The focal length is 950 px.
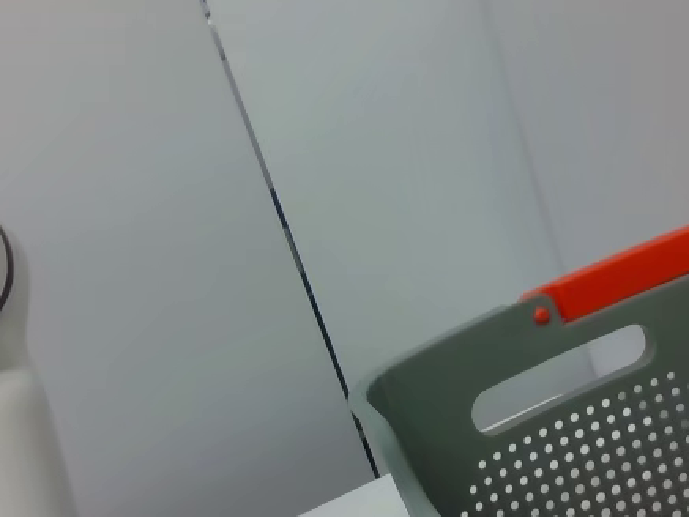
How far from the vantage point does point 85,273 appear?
800 millimetres

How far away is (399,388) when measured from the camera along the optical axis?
49.5cm

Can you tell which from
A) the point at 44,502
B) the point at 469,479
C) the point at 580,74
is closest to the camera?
the point at 44,502

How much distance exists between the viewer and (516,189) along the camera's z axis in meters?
0.866

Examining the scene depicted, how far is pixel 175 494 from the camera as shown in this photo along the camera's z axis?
0.850m

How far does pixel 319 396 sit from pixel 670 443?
0.371 m

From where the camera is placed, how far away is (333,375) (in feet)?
2.838

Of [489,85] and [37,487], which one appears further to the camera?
[489,85]

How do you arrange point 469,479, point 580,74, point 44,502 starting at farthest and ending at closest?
point 580,74 → point 469,479 → point 44,502

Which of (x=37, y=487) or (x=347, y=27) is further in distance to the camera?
(x=347, y=27)

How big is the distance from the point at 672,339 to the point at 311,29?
16.00 inches

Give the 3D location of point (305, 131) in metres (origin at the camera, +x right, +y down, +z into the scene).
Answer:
(-0.034, -0.108, 0.819)

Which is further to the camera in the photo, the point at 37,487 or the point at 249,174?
the point at 249,174

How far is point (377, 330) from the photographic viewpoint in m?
0.866

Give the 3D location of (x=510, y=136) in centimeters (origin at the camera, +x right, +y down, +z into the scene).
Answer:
(14.5, -10.7, 85.5)

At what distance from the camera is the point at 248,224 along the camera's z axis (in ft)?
2.702

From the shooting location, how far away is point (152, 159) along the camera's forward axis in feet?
2.615

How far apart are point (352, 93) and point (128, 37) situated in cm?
19.0

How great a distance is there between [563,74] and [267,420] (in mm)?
388

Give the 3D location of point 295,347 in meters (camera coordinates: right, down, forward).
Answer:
(-0.044, 0.080, 0.853)

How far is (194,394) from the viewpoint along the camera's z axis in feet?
2.755

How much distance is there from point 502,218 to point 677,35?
0.250 meters
